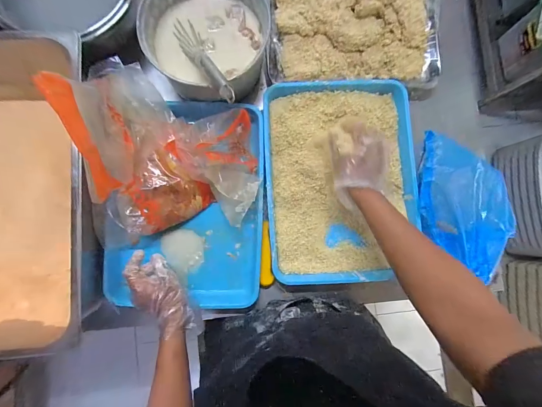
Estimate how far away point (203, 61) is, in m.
0.48
